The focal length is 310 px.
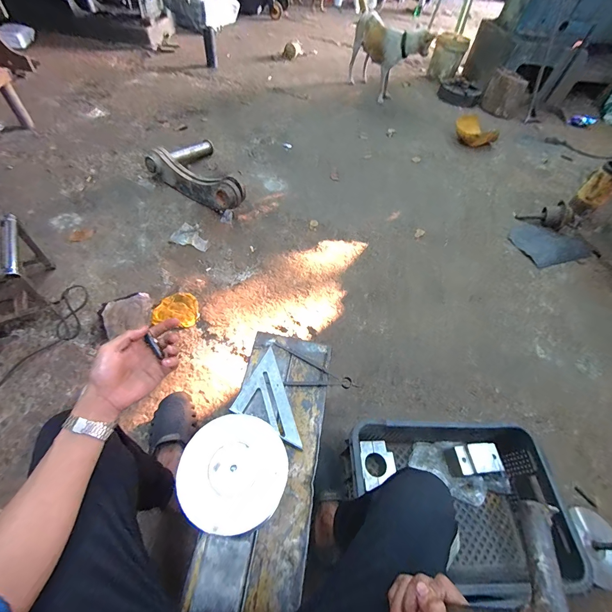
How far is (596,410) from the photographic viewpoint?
42.05 inches

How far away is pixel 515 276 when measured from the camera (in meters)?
1.45

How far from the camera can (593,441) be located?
103.9 centimetres

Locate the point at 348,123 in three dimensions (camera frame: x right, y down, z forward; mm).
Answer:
(298, -1272, 2161)

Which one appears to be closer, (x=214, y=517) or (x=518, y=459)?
(x=214, y=517)

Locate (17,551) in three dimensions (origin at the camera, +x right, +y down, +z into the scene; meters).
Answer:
(-0.307, 0.261, 0.330)

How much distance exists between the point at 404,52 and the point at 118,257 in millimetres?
2305

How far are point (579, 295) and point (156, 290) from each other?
72.18 inches

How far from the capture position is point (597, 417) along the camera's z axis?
3.467 ft

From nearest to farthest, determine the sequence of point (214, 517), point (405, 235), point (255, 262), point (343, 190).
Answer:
point (214, 517)
point (255, 262)
point (405, 235)
point (343, 190)

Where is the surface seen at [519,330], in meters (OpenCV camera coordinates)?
(0.877, 0.100, 1.272)

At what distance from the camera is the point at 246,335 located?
45.13 inches

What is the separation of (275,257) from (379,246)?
0.50 metres

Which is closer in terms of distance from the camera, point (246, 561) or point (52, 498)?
point (52, 498)

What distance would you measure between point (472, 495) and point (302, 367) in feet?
2.16

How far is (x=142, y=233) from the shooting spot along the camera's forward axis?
4.440 feet

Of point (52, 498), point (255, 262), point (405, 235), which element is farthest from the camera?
point (405, 235)

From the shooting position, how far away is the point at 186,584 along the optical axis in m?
0.51

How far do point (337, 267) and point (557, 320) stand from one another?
965 millimetres

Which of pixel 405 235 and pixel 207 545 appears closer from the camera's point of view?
pixel 207 545

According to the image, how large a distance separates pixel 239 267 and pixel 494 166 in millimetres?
1779

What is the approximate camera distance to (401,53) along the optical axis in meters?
2.19

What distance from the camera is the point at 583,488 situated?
0.98m
